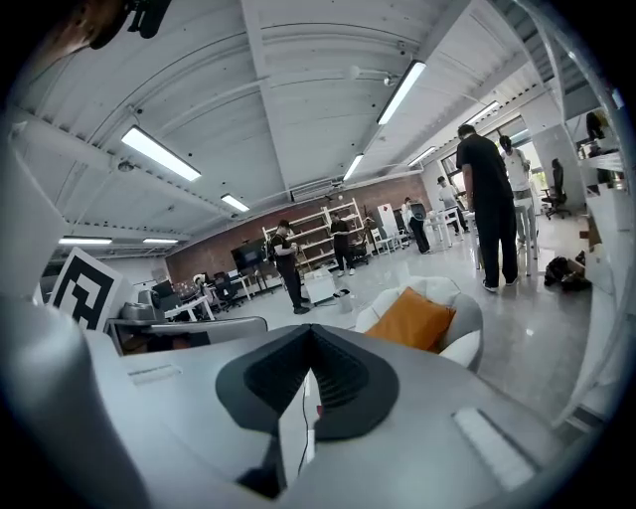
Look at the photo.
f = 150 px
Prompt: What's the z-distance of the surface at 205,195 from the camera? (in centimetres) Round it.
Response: 280 centimetres.

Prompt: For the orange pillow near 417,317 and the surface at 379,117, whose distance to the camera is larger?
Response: The surface at 379,117.

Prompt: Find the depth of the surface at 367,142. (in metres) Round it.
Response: 2.71 metres.

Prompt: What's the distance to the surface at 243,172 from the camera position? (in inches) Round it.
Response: 105 inches.

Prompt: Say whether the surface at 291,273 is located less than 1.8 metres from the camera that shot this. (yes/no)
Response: No.

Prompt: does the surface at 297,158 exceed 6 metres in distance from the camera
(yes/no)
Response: No.

